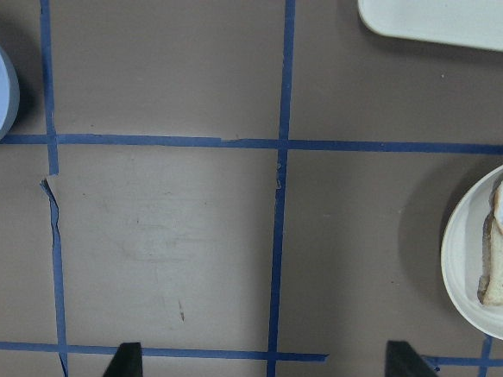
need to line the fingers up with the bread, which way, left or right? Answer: Right
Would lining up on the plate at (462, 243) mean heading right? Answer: Yes
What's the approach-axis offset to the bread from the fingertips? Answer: 25.3 centimeters
